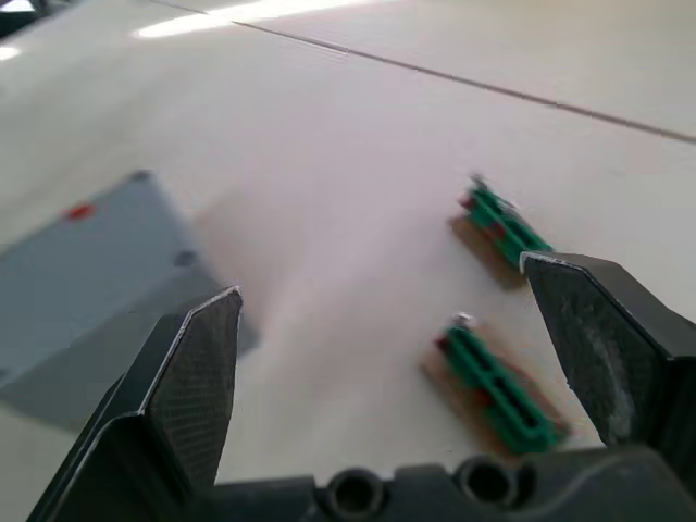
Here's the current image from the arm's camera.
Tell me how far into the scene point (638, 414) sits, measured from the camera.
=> Maybe 6.4 cm.
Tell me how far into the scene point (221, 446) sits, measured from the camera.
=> Maybe 8.2 cm.
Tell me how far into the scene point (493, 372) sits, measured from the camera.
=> Maybe 13.0 cm.
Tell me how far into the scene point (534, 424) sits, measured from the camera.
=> Maybe 12.1 cm.
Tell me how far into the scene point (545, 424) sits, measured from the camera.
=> Maybe 11.8 cm.
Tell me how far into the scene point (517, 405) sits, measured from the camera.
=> Maybe 12.5 cm.
